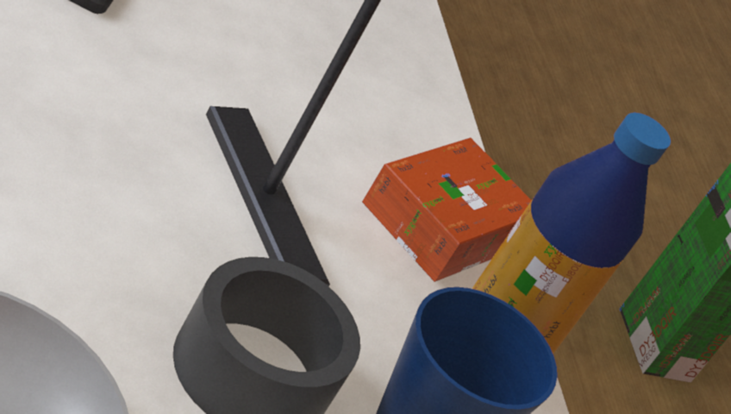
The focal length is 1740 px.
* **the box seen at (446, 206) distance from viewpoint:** 45.6 inches
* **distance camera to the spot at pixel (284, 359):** 41.2 inches
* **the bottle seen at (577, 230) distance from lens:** 40.1 inches
